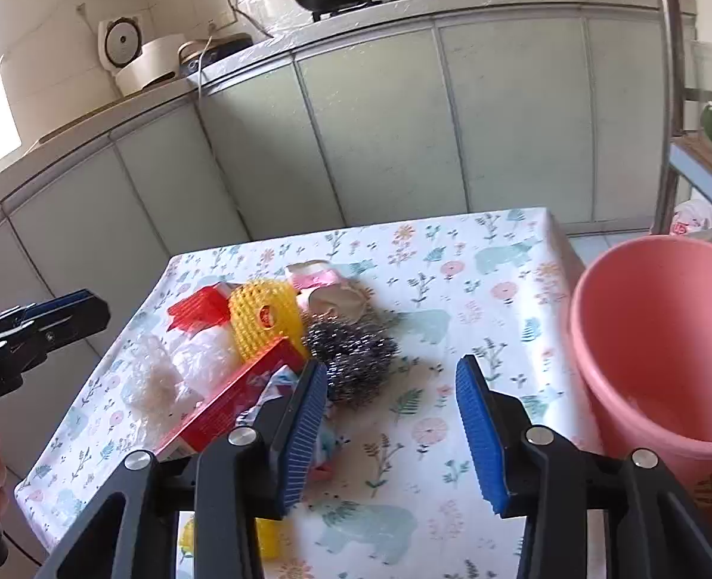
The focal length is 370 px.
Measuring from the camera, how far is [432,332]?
0.29m

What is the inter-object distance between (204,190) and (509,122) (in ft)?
3.00

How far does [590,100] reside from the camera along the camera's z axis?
72.3 centimetres

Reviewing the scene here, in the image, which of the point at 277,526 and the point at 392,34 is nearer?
the point at 277,526

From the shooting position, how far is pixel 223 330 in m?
0.29

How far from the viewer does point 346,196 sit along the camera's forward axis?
3.604ft

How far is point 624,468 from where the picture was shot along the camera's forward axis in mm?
58

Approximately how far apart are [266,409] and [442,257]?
0.948 ft

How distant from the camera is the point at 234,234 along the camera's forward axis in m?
1.20

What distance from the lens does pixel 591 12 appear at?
0.57 metres

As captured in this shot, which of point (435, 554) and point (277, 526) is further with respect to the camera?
point (277, 526)

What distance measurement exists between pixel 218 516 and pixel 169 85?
1150mm

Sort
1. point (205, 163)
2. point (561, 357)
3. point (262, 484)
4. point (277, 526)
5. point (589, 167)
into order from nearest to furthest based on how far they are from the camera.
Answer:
point (262, 484)
point (277, 526)
point (561, 357)
point (589, 167)
point (205, 163)

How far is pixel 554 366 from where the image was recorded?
8.43 inches

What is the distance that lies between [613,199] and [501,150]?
390mm

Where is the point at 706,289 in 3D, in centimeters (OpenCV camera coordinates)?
(33.7, 0.6, 23.4)

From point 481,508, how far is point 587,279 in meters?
0.19

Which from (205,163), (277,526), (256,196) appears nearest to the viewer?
(277,526)

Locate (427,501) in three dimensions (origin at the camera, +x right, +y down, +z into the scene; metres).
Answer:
(0.038, 0.121, 0.182)

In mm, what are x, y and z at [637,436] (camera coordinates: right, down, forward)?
(165, 92, 159)

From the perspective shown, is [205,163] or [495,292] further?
[205,163]

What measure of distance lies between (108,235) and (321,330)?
74.4 centimetres

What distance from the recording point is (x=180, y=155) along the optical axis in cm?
95.1
